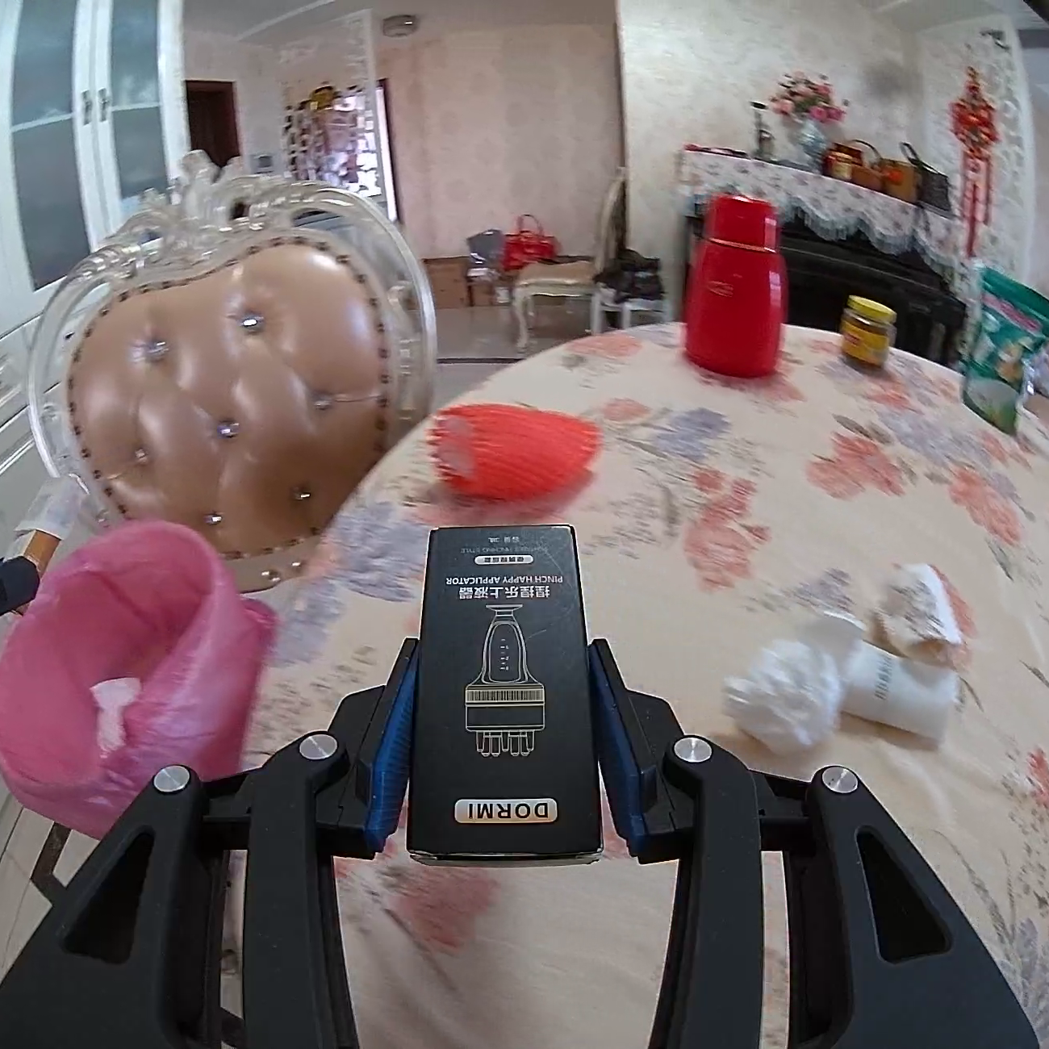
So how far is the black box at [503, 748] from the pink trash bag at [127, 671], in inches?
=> Roughly 18 inches.
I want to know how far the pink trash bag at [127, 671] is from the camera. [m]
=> Its depth is about 0.37 metres.
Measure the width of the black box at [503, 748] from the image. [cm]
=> 4 centimetres, roughly.
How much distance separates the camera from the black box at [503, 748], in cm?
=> The black box at [503, 748] sits about 9 centimetres away.
